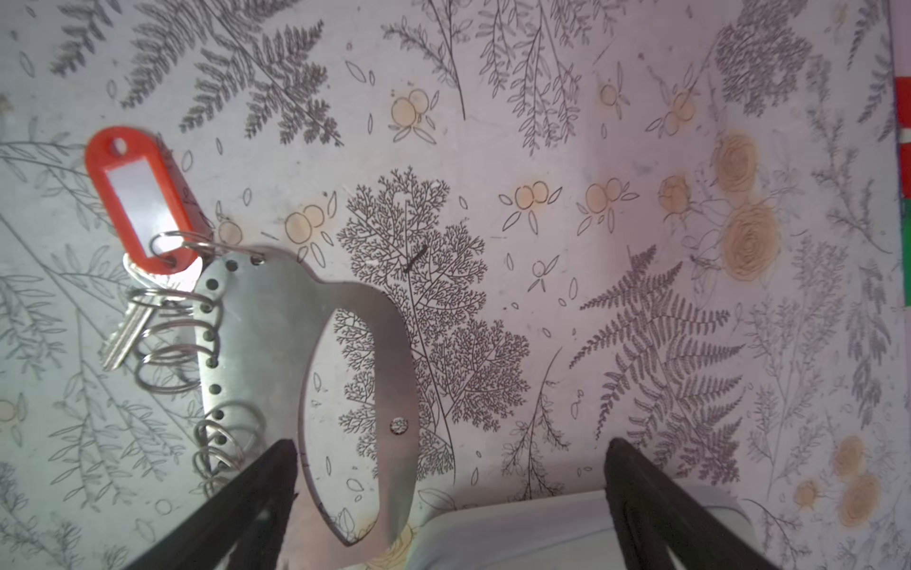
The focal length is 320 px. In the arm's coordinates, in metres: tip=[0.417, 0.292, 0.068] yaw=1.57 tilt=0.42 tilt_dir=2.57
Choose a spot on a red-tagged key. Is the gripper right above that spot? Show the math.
Red-tagged key: at (125, 165)
Going straight down, the gripper lands at: (419, 382)
Gap right in the picture ≈ -0.101 m
Gap up in the picture ≈ 0.085 m
Picture right, in the arm's axes = (cos(yaw), sin(yaw)) = (cos(1.57), sin(1.57)) = (0.001, 1.000)
Picture up, in the arm's axes = (-sin(yaw), cos(yaw)) = (-1.000, 0.001)
Move = gap right · picture right + gap up · picture up = -0.101 · (0.001, 1.000) + 0.085 · (-1.000, 0.001) = (-0.085, -0.101) m
Target = tip + move = (0.417, 0.292) + (-0.085, -0.101) = (0.332, 0.191) m
Length of the move = √((-0.085)² + (-0.101)²) = 0.132 m
Lined up (within 0.02 m)? 0.132 ≥ 0.02, so no
